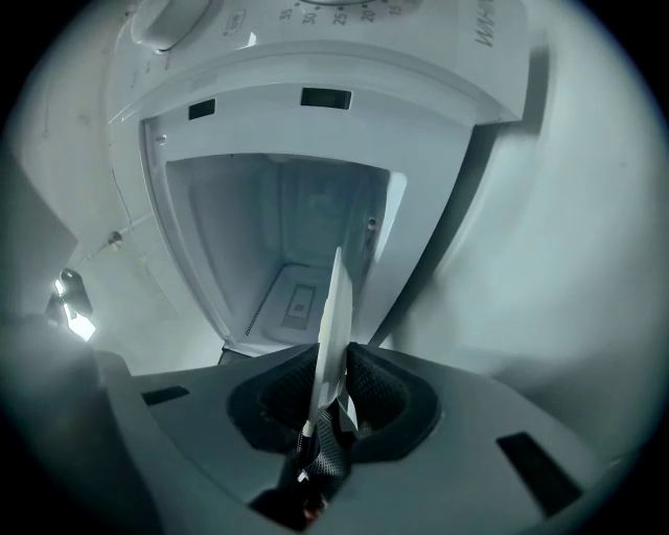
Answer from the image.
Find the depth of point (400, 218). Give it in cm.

Its depth is about 9.6 cm.

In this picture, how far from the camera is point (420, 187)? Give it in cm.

Estimated at 8.2 cm.

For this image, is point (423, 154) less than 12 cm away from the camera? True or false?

True.

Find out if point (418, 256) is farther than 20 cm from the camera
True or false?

False.

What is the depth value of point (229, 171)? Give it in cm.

Roughly 15.7 cm from the viewpoint.

